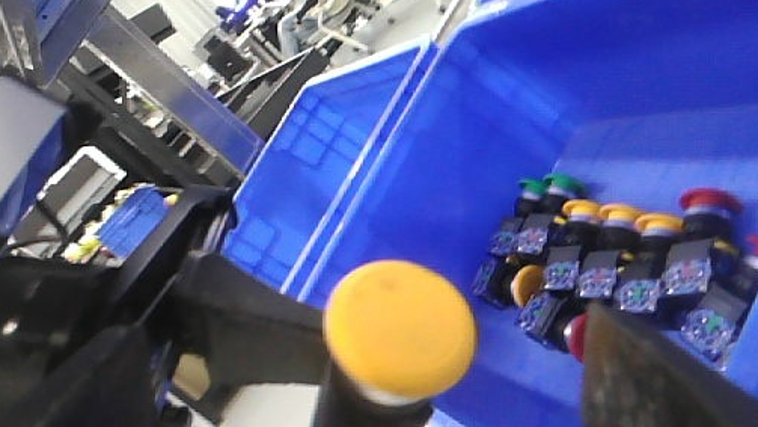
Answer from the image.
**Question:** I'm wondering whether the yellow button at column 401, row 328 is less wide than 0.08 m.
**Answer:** yep

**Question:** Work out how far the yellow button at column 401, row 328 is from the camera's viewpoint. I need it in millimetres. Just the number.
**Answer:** 182

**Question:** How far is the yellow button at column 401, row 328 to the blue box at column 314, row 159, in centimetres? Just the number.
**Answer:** 93.7

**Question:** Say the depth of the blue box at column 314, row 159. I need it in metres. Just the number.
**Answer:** 1.115

